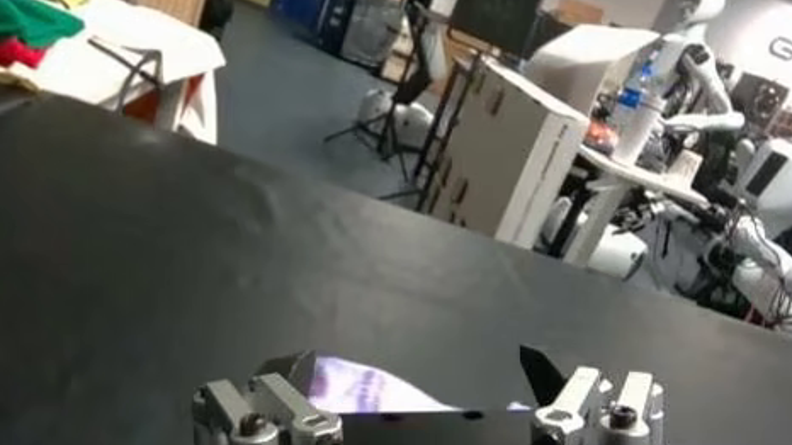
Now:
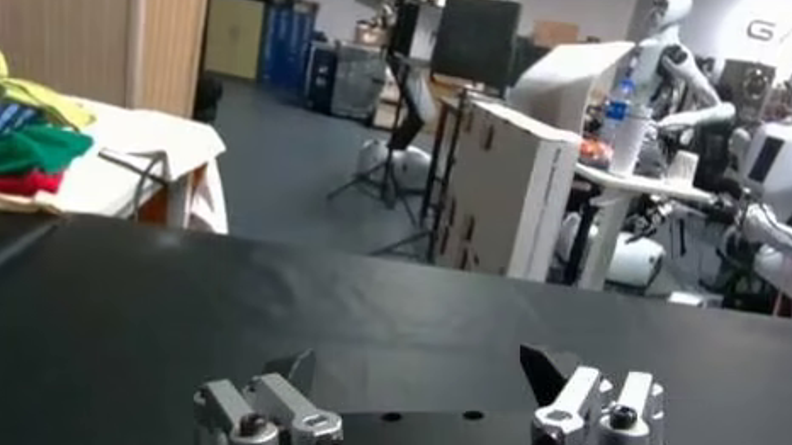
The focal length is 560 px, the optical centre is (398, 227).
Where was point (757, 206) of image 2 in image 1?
[749, 218]
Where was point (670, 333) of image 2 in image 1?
[651, 324]
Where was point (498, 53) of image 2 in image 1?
[520, 20]
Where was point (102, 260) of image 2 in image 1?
[75, 146]
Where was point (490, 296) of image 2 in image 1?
[477, 254]
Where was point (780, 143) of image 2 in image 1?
[784, 160]
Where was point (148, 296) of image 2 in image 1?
[118, 190]
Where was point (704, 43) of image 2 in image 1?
[725, 50]
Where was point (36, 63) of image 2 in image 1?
out of view
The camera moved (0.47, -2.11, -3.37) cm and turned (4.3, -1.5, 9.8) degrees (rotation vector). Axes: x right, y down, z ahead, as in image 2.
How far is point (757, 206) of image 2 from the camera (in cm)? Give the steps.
Same point in image 1: (749, 218)
Lens distortion: small
Corrected for the turn = (749, 218) rotated by (-4.3, 1.5, -9.8) degrees = (766, 198)
Parallax in x = 766 − 757 = 9 px, too small to triangulate
Depth ≈ 170.1 cm
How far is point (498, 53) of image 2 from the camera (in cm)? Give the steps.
Same point in image 1: (520, 20)
Lens distortion: small
Corrected for the turn = (520, 20) rotated by (-4.3, 1.5, -9.8) degrees = (499, 47)
Parallax in y = 47 − 53 = -6 px, too small to triangulate
Depth ≈ 223.6 cm
